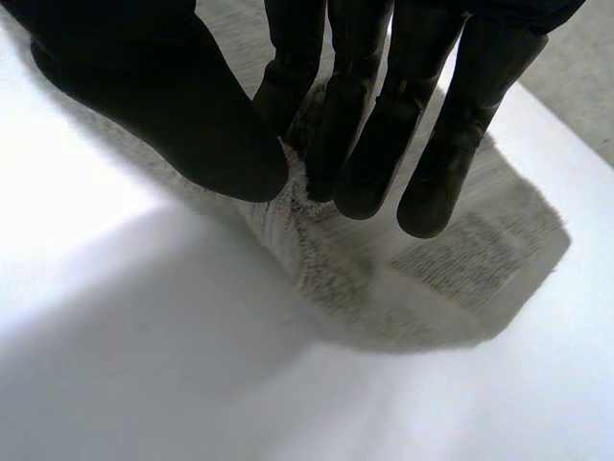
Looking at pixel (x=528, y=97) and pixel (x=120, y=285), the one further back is pixel (x=528, y=97).
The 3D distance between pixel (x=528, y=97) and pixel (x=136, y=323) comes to 580 mm.
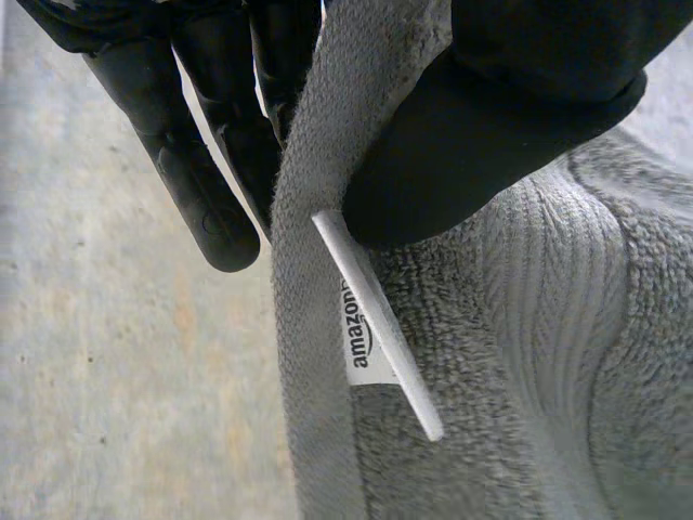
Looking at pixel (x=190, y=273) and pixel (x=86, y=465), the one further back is pixel (x=190, y=273).
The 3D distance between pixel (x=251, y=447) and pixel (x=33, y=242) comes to 365 mm.
